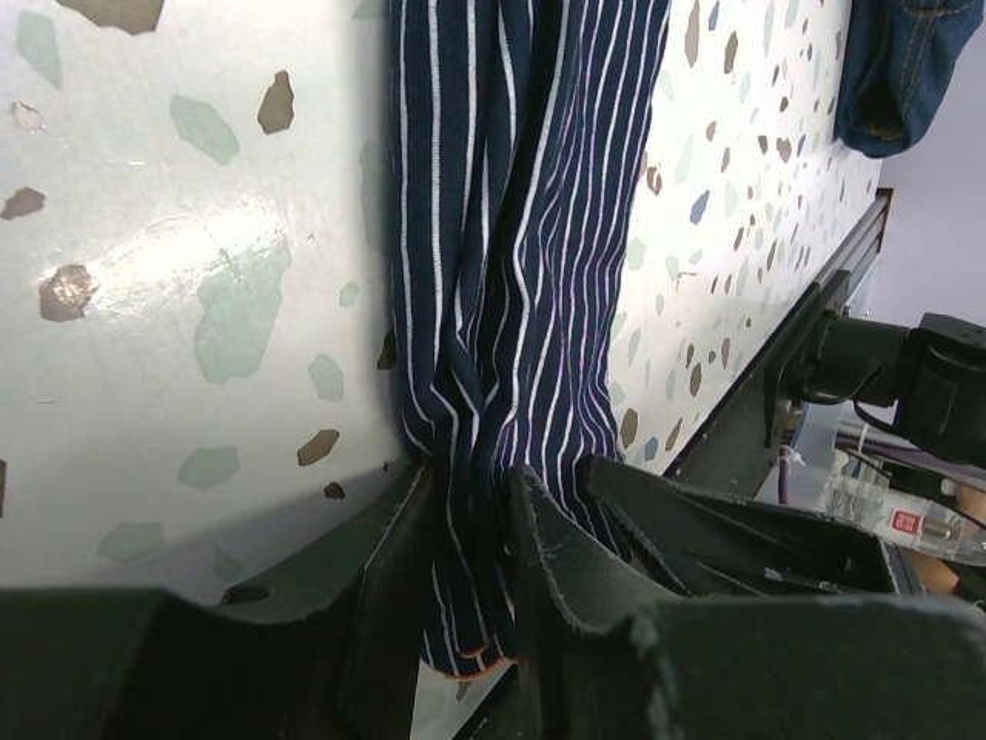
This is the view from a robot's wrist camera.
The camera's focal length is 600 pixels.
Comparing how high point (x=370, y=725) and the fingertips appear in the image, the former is lower.
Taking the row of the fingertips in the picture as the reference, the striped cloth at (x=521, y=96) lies above it.
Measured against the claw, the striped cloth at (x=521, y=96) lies right.
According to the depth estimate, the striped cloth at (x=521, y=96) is 0.12 m from the camera.
